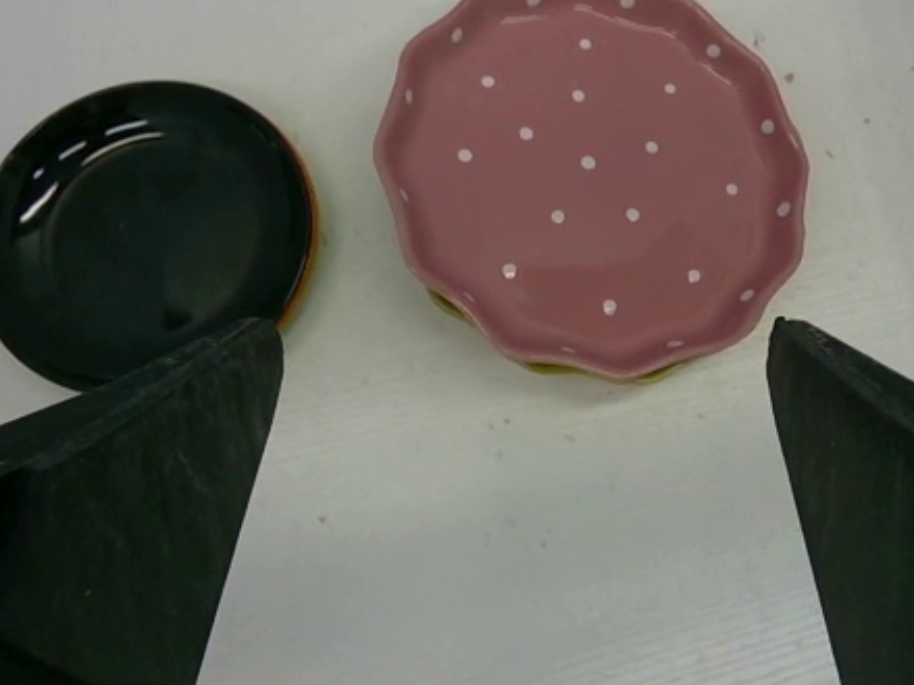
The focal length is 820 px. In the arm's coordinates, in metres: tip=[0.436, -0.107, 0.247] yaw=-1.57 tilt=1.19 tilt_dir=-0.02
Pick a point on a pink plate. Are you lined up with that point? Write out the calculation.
Pink plate: at (592, 163)
Going straight down, the gripper lands at: (515, 436)
Gap right in the picture ≈ 0.033 m
Gap up in the picture ≈ 0.115 m
Picture right, in the arm's axes = (cos(yaw), sin(yaw)) = (cos(-1.57), sin(-1.57)) = (0.001, -1.000)
Picture up, in the arm's axes = (-sin(yaw), cos(yaw)) = (1.000, 0.001)
Move = gap right × picture right + gap up × picture up = 0.033 × (0.001, -1.000) + 0.115 × (1.000, 0.001) = (0.115, -0.033) m
Goal = tip + move = (0.436, -0.107) + (0.115, -0.033) = (0.551, -0.140) m
Distance to move = √(0.115² + (-0.033)²) = 0.120 m
Lined up (within 0.02 m)? 0.120 ≥ 0.02, so no
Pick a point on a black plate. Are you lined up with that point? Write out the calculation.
Black plate: at (146, 221)
Going straight down, the gripper lands at: (515, 436)
Gap right in the picture ≈ -0.174 m
Gap up in the picture ≈ 0.097 m
Picture right, in the arm's axes = (cos(yaw), sin(yaw)) = (cos(-1.57), sin(-1.57)) = (0.001, -1.000)
Picture up, in the arm's axes = (-sin(yaw), cos(yaw)) = (1.000, 0.001)
Move = gap right × picture right + gap up × picture up = -0.174 × (0.001, -1.000) + 0.097 × (1.000, 0.001) = (0.097, 0.174) m
Goal = tip + move = (0.436, -0.107) + (0.097, 0.174) = (0.533, 0.067) m
Distance to move = √(0.097² + 0.174²) = 0.199 m
Lined up (within 0.02 m)? 0.199 ≥ 0.02, so no
